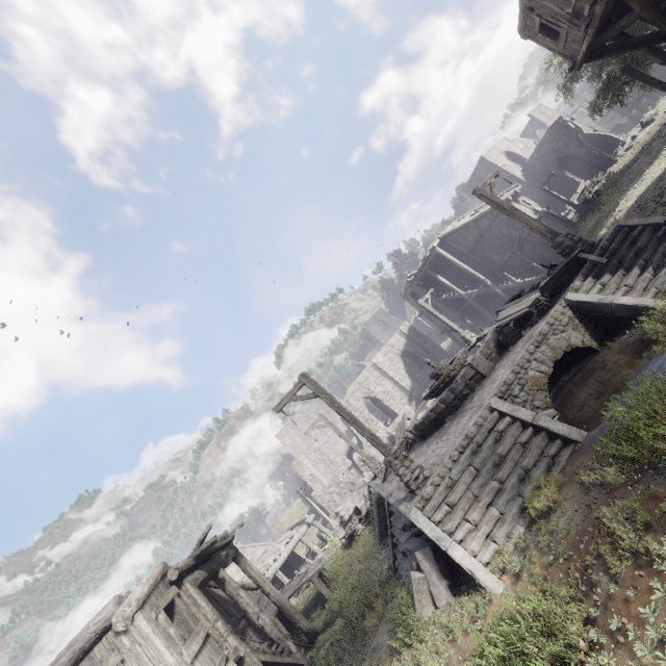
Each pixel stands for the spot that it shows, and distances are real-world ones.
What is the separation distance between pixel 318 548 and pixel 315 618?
480 inches

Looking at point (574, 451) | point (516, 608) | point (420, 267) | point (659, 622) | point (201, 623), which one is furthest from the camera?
point (420, 267)

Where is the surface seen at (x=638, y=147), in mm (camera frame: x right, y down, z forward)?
(25223, -15340, 27500)

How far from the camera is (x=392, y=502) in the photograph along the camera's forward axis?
10.7 metres

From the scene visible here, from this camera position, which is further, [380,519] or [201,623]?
[380,519]

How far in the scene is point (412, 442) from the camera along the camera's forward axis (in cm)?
1664

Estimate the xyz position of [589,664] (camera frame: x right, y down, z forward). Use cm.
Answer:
(307, 397, 399)

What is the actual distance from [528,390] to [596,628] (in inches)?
236

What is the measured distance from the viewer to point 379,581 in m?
11.9

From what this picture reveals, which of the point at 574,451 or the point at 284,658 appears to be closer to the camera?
the point at 574,451

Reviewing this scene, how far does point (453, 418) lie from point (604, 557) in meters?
7.49

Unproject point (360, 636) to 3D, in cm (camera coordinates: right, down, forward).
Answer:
(81, 895, 982)

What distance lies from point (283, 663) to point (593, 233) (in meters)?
28.2

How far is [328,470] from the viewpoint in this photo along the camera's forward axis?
42438mm

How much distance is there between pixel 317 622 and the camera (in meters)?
14.0

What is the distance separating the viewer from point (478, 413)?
9.37m

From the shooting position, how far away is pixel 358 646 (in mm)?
9562

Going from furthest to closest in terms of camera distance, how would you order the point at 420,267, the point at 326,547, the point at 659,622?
the point at 420,267 > the point at 326,547 > the point at 659,622

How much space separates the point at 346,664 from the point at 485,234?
29254 mm

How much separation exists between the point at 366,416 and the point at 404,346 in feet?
29.4

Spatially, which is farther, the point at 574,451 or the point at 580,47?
the point at 580,47

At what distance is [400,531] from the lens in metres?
10.5

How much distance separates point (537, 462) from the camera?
777 centimetres
